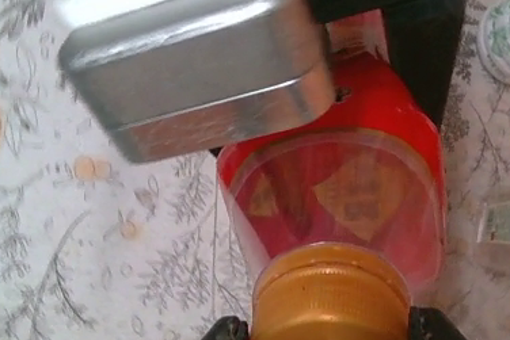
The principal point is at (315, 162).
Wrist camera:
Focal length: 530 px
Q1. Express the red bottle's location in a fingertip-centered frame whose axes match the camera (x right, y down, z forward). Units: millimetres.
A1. (5, -26, 20)

